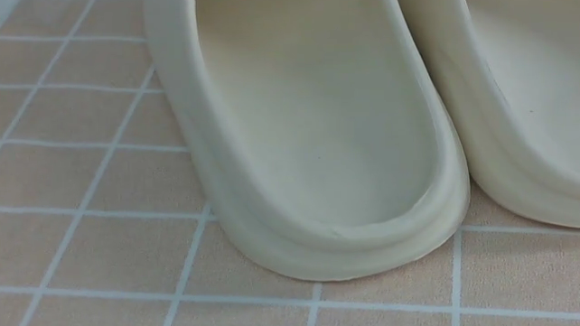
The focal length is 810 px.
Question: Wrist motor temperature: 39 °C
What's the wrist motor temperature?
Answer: The wrist motor temperature is 39 °C.

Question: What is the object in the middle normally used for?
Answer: Wearing on a foot

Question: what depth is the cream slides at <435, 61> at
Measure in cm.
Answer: 33.1 cm

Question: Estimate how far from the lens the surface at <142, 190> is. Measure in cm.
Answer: 33.9 cm

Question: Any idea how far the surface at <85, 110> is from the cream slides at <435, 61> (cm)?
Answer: 16.2 cm

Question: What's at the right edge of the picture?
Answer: Part of a second cream-coloured slip-on shoe is at the right edge.

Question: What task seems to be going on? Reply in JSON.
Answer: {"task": "handling or arranging a pair of shoes"}

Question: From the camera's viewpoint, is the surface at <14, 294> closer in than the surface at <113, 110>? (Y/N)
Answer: Y

